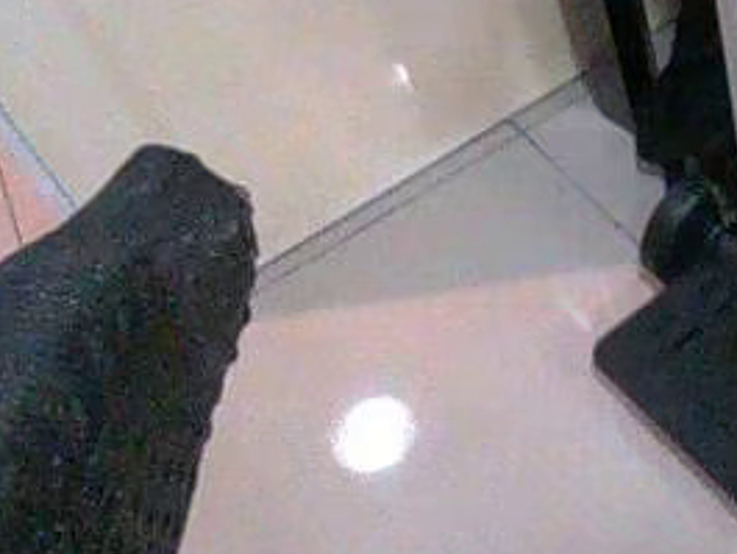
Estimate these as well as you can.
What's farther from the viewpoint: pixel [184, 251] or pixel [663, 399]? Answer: Pixel [663, 399].
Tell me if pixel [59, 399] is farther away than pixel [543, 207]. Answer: No.
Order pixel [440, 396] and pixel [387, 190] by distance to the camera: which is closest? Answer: Pixel [440, 396].
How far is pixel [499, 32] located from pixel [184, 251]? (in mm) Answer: 1123 millimetres.
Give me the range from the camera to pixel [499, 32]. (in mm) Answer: 1171 millimetres.
